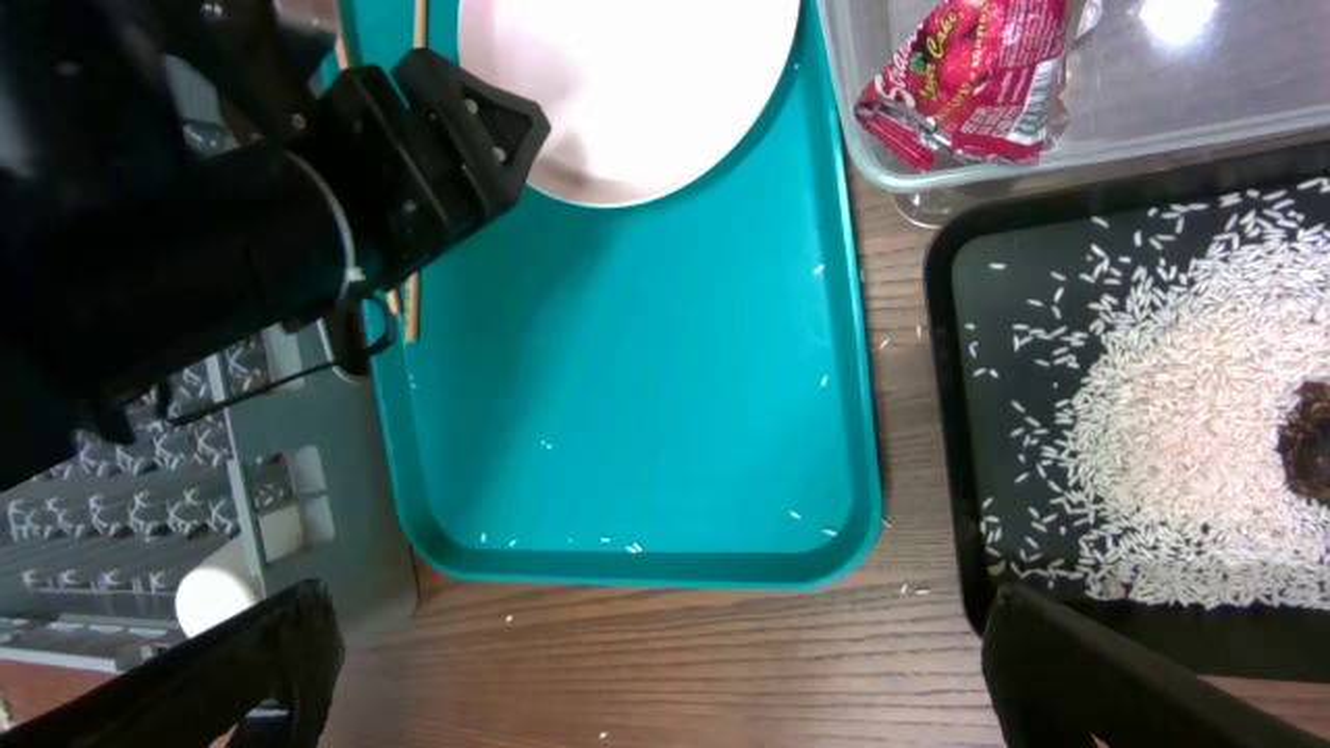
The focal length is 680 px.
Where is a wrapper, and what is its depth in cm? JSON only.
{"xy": [977, 65], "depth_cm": 21.9}
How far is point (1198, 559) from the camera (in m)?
0.27
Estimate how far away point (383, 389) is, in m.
0.43
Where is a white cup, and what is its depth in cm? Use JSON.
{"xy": [210, 599], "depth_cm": 37.5}
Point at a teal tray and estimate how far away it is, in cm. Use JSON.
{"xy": [626, 418], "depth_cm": 37.5}
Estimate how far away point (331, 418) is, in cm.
41.7
